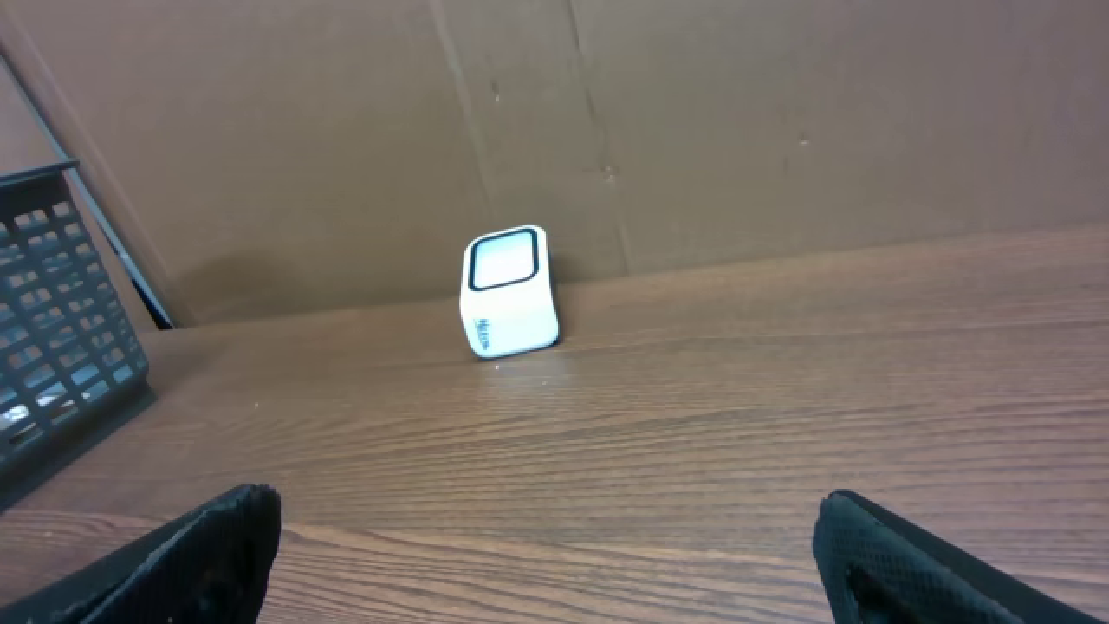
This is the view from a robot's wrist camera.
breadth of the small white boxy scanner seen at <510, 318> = 87 mm
